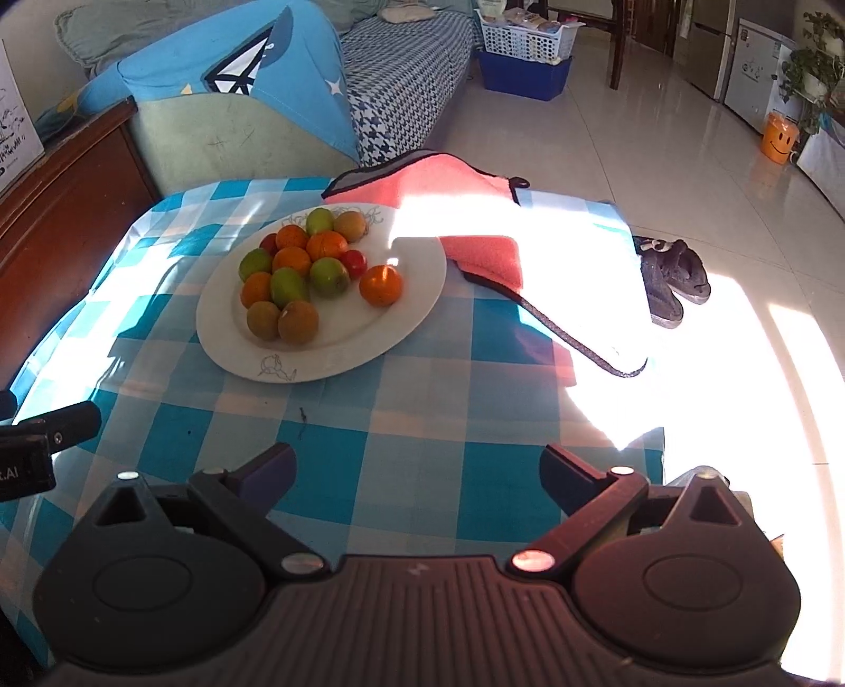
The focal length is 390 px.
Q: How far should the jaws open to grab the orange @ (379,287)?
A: Close to 3.0cm.
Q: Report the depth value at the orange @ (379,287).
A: That's 26.7cm.
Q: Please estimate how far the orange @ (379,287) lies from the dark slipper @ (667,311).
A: It's about 62.0cm.
